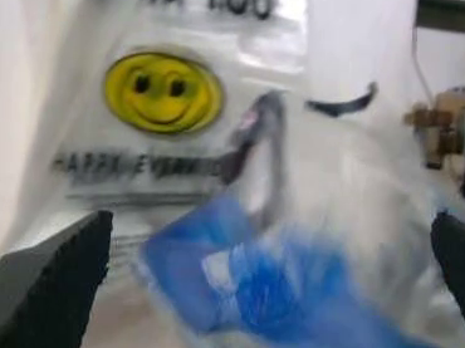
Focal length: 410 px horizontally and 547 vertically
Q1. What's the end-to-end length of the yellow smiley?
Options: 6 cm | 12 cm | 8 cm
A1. 12 cm

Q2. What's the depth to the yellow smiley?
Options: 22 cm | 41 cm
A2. 41 cm

